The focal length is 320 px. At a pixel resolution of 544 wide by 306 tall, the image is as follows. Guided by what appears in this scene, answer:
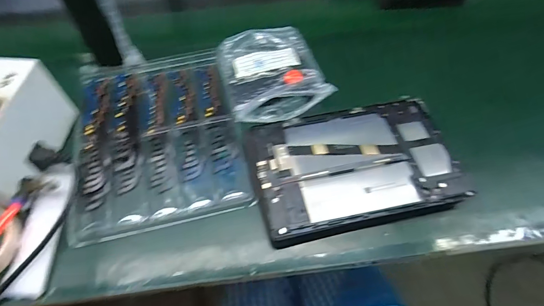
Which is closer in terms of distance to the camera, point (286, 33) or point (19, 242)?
point (19, 242)

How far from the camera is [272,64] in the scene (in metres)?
0.493

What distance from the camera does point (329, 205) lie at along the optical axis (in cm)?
36.3

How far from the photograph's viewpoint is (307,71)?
0.491m

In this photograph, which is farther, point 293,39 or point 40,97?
point 293,39

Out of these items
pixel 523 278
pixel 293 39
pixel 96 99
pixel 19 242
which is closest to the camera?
pixel 19 242

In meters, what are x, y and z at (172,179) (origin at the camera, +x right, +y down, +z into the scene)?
(-0.128, 0.034, 0.399)

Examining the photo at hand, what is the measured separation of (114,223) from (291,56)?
1.147 feet

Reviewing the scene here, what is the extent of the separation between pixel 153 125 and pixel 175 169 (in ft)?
0.269

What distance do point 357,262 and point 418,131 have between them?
0.624ft

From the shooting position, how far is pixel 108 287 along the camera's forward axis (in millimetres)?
326

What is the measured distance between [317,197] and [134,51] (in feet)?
1.229

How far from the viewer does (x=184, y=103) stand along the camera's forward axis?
0.466 metres

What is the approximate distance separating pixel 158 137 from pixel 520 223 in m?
0.460

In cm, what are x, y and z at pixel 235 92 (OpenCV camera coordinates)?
(-5.6, -9.2, 47.4)

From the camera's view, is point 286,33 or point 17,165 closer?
point 17,165

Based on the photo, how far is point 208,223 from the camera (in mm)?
368

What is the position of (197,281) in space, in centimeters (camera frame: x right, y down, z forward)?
(-8.2, 14.1, 34.5)

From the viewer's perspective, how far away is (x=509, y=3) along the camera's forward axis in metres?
0.886

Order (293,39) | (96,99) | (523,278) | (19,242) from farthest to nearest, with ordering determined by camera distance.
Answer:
(523,278)
(293,39)
(96,99)
(19,242)

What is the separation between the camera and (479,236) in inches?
14.83

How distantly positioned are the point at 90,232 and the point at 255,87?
0.967 ft

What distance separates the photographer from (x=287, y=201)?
1.185 feet
